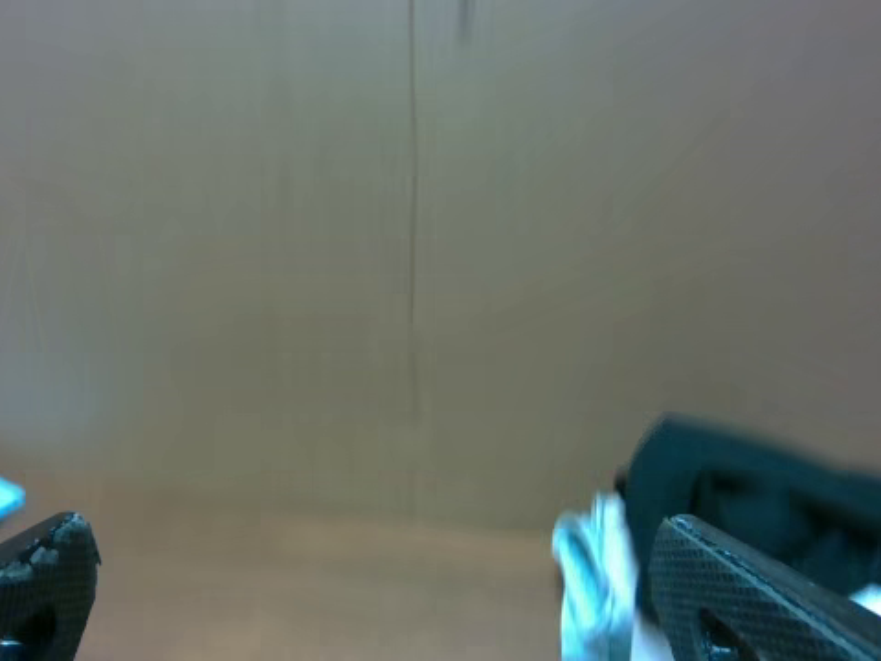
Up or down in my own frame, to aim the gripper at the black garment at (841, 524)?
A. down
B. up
A

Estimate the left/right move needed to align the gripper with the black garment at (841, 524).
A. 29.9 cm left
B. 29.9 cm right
B

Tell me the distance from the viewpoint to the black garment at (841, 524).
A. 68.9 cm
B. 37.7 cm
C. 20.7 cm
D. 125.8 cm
B

